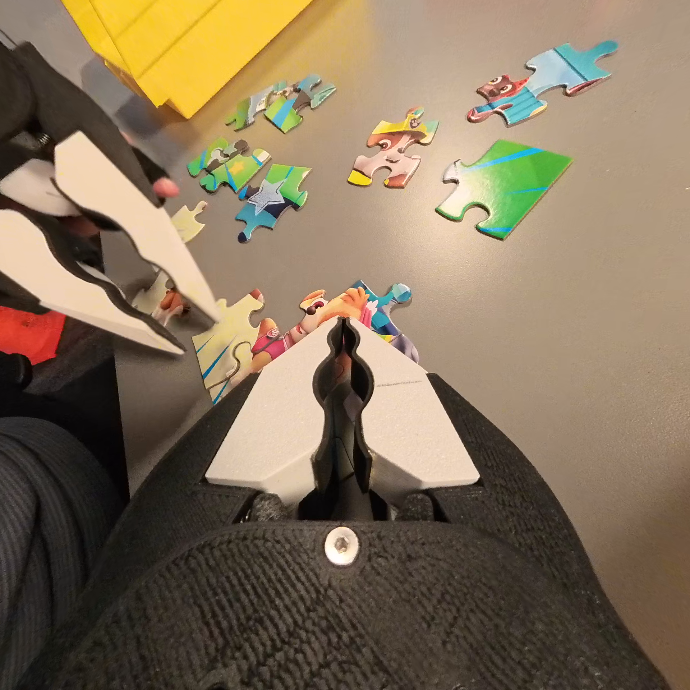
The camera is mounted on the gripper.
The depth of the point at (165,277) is 237 millimetres.
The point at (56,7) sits 1710 millimetres from the camera.
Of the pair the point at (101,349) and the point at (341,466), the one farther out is the point at (101,349).
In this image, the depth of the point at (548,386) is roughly 122 millimetres.
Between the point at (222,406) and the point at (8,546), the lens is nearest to the point at (222,406).
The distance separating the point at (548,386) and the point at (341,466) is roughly 98 millimetres.
